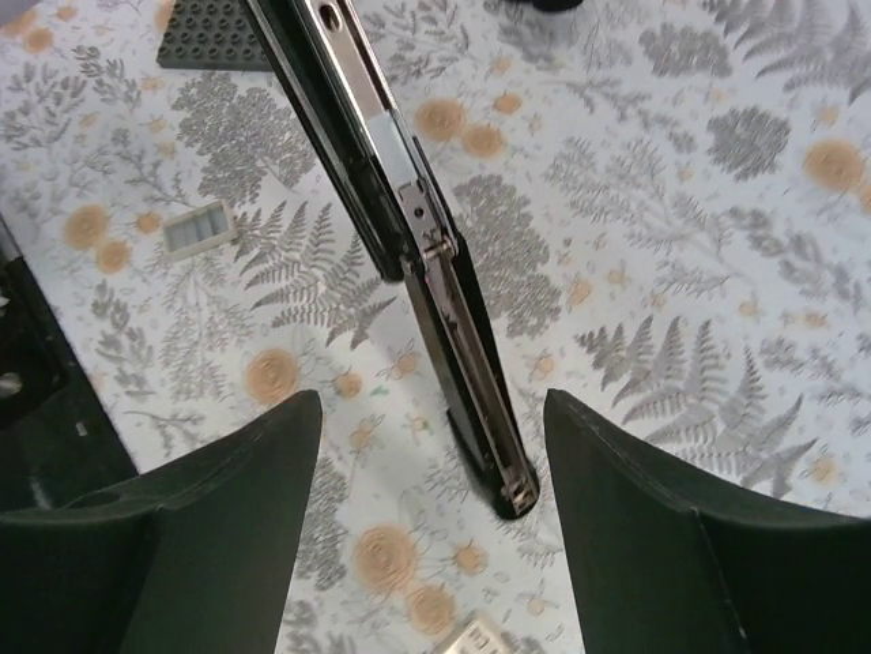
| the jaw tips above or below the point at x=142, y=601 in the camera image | above |
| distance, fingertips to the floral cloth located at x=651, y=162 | 325 mm |
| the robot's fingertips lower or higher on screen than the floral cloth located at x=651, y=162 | lower |
